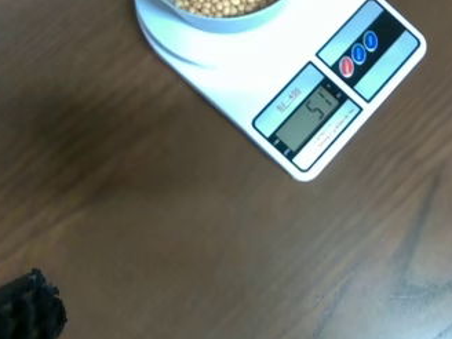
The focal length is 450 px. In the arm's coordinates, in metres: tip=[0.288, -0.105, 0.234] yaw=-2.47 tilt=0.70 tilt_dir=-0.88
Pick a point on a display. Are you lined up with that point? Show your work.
Display: pixel (319, 106)
Going straight down, the gripper lands at: (274, 274)
Error right in the image: about 0.033 m
Error up in the image: about 0.123 m
Image right, in the arm's axes = (cos(yaw), sin(yaw)) = (cos(-2.47), sin(-2.47)) = (-0.783, -0.622)
Image up, in the arm's axes = (-sin(yaw), cos(yaw)) = (0.622, -0.783)
Move = error right * image right + error up * image up = 0.033 * (-0.783, -0.622) + 0.123 * (0.622, -0.783) = (0.051, -0.117) m
New position = tip + move = (0.288, -0.105) + (0.051, -0.117) = (0.339, -0.222) m
Length of the move = sqrt(0.051^2 + (-0.117)^2) = 0.128 m
Lined up (within 0.02 m)? 0.128 >= 0.02, so no
